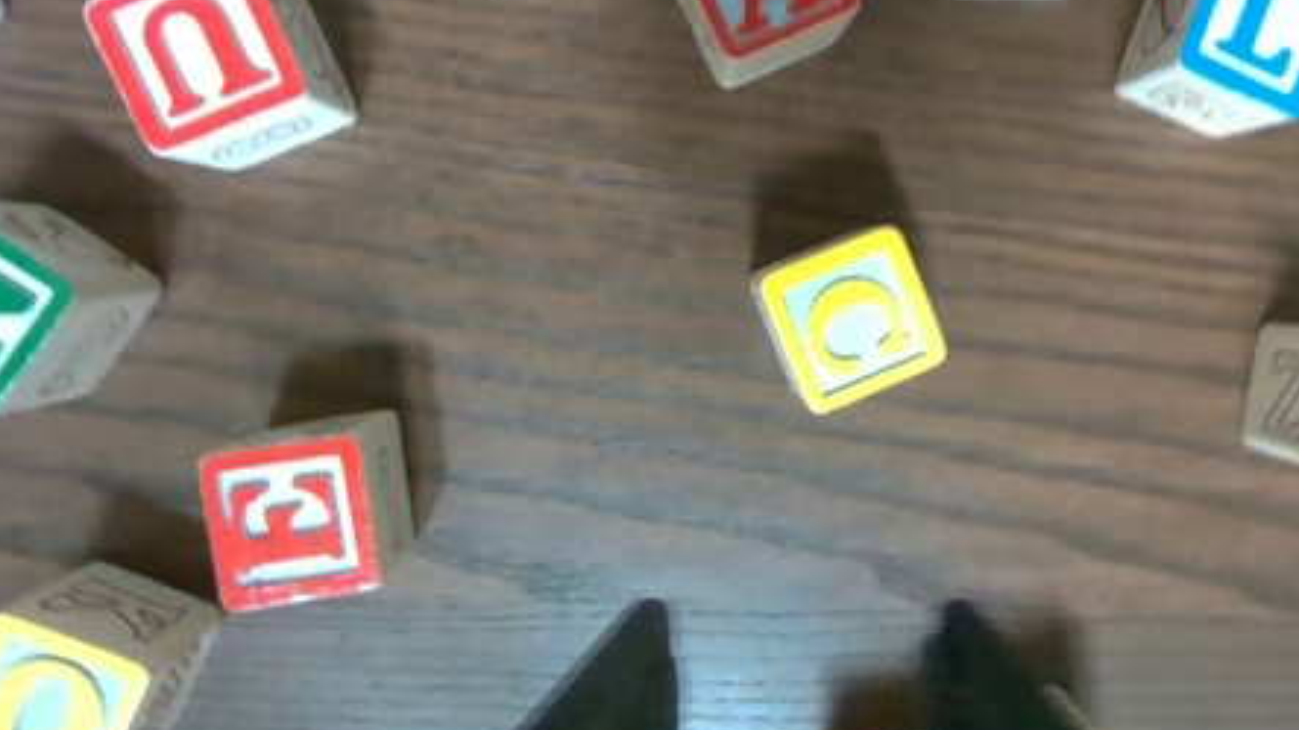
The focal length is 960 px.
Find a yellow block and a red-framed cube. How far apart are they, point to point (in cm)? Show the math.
Yellow block: at (840, 297), depth ≈ 18.6 cm
Red-framed cube: at (209, 36), depth ≈ 17.0 cm
Gap across the image ≈ 12.3 cm
Depth gap = 18.6 - 17.0 = 1.6 cm
Total distance = √(gap across the image² + depth gap²) = √(12.3² + 1.6²) = 12.4 cm
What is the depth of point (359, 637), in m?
0.208
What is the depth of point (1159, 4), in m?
0.209
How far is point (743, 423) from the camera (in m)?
0.216
